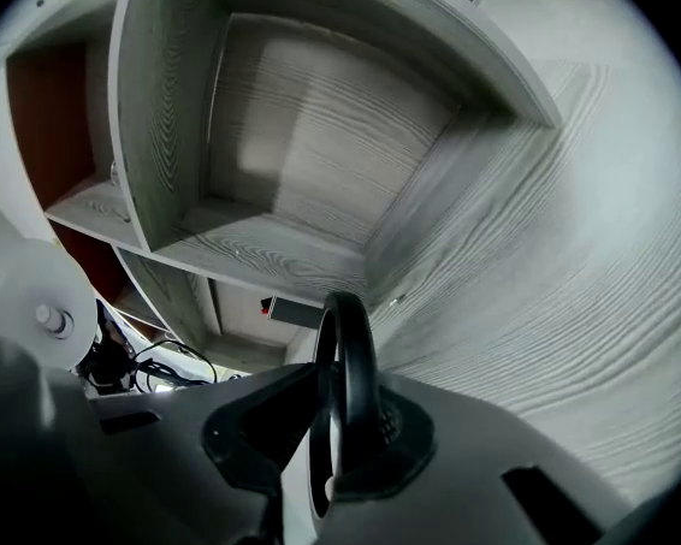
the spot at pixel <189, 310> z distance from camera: 15.3 in
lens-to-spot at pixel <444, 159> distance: 6.8 in
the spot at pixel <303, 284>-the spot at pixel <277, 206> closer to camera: the spot at pixel <303, 284>
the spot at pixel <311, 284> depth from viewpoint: 8.3 in
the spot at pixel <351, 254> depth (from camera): 11.2 in
